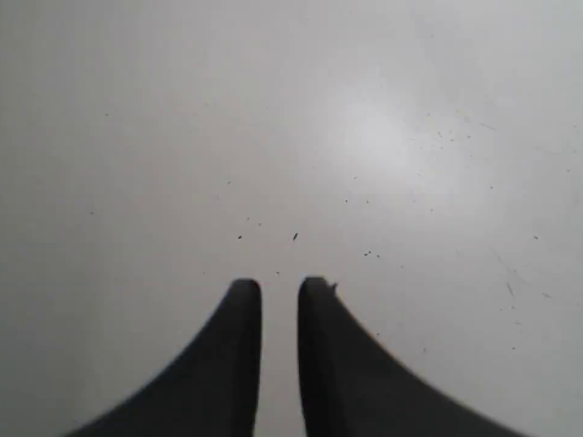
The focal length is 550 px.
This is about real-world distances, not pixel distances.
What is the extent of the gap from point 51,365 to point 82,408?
0.025 meters

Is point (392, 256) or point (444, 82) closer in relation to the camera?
point (392, 256)

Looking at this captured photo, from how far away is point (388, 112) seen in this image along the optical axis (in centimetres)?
31.3

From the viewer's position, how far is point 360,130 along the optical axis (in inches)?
12.12

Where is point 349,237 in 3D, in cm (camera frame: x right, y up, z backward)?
(3.0, -1.0, -28.8)

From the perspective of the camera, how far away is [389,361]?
0.084m

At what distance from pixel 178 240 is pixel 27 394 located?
96 millimetres

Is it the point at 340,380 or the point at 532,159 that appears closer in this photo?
the point at 340,380

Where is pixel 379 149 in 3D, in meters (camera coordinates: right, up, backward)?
(0.049, 0.039, -0.305)

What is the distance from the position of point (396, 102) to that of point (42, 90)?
0.201m

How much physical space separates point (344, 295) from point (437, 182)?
82 millimetres

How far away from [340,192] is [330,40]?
9.8 cm

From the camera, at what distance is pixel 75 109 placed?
29.7 cm

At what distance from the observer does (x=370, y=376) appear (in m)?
0.078

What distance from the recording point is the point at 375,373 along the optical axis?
80 millimetres

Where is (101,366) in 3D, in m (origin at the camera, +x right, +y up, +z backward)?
(-0.088, -0.069, -0.258)

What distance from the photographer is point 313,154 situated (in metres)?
0.301

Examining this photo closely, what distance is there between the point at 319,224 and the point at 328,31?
12.3 centimetres

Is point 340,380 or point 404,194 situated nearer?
point 340,380

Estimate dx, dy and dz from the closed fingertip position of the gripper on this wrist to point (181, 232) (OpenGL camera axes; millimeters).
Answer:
(-54, 15, -157)

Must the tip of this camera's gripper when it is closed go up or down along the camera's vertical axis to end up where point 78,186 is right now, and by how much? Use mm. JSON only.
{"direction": "up", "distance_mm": 39}

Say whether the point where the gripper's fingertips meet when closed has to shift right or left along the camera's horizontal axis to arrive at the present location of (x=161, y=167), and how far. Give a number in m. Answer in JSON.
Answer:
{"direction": "left", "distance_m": 0.067}

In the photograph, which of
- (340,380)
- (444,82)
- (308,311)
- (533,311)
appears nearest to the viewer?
(340,380)

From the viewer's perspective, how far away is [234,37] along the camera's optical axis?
12.63 inches

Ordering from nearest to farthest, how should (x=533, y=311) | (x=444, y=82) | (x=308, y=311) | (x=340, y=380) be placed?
(x=340, y=380) < (x=308, y=311) < (x=533, y=311) < (x=444, y=82)

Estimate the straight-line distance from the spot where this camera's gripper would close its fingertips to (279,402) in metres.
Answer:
0.150

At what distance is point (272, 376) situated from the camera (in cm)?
26.3
